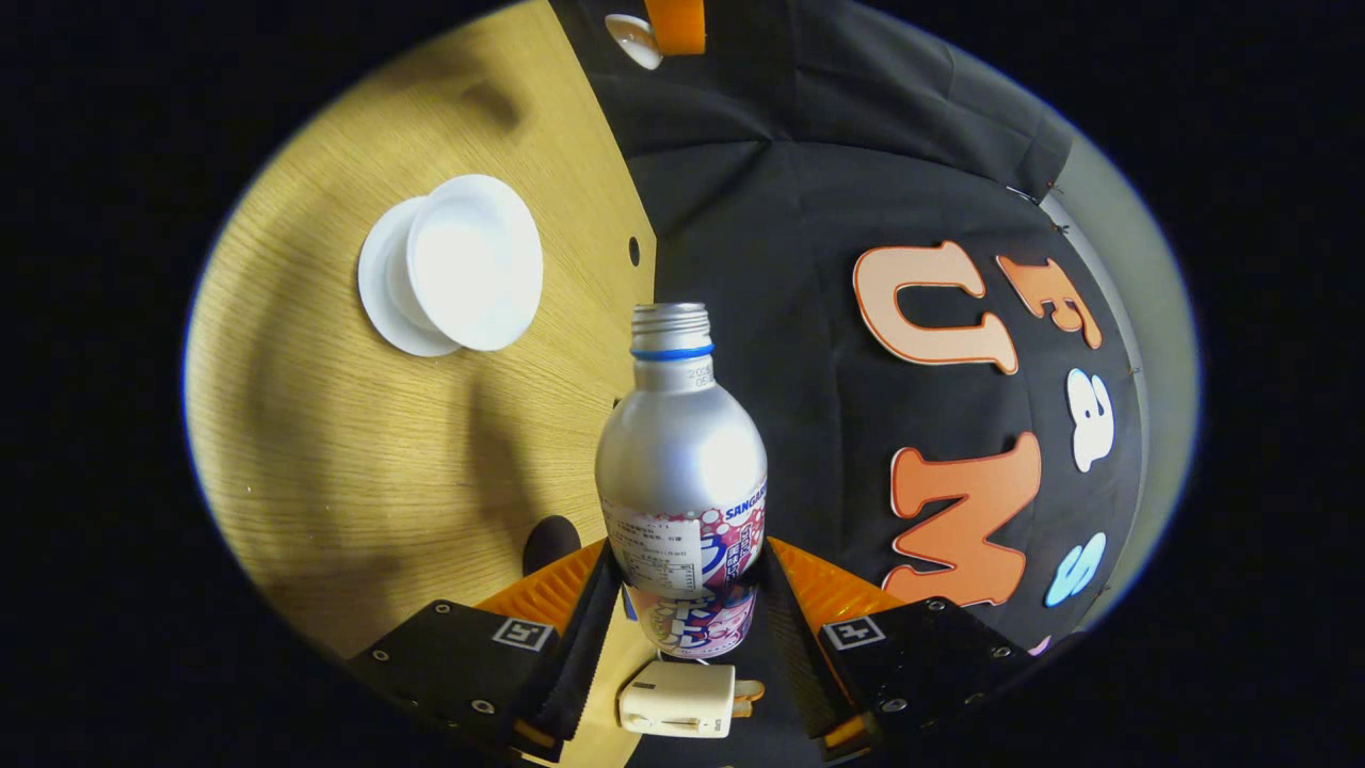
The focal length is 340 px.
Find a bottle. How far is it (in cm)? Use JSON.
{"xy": [679, 449], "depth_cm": 9.5}
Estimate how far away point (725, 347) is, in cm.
50.6
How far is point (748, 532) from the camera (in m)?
0.106
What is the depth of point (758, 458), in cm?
10.7
